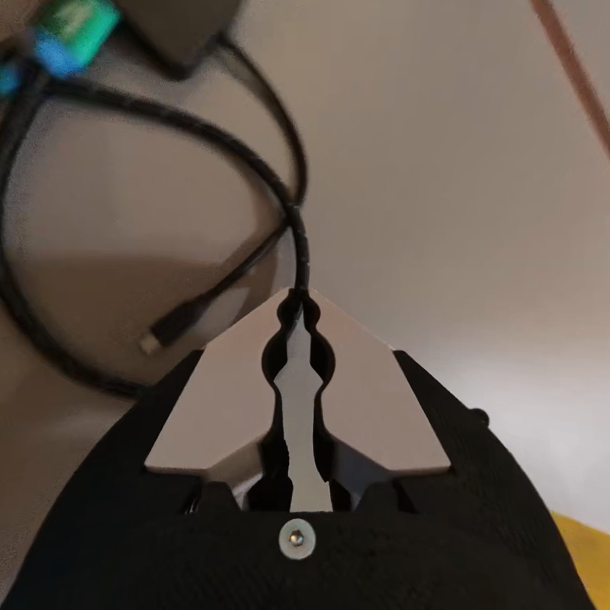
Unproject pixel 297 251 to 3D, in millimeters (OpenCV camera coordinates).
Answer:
(-4, -26, 162)

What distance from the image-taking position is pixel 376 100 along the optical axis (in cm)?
19.3

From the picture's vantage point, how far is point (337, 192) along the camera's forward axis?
0.598 ft

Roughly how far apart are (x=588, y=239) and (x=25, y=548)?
0.403m

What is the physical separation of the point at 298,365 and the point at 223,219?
85 mm

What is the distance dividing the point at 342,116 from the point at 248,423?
0.581 ft

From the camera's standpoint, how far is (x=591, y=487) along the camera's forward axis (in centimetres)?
26.4

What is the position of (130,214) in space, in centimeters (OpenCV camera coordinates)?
(-7.9, -4.0, 14.3)

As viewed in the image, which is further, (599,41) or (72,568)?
(599,41)

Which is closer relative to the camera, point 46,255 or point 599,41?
point 46,255

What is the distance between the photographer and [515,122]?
0.235 metres

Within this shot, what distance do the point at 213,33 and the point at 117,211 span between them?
0.092 m

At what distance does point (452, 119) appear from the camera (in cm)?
21.4

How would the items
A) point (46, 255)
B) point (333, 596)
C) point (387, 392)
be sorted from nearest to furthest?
1. point (333, 596)
2. point (387, 392)
3. point (46, 255)

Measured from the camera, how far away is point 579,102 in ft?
0.859

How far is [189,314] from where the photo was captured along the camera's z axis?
145mm

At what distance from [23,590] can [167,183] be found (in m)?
0.146

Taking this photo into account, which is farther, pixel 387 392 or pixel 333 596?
pixel 387 392

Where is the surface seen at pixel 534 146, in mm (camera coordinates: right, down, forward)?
(168, -115, 242)

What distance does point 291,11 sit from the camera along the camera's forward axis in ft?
0.572

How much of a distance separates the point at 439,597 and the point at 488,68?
0.291m

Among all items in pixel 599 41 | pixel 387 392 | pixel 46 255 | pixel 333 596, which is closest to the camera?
pixel 333 596

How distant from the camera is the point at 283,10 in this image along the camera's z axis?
173 millimetres
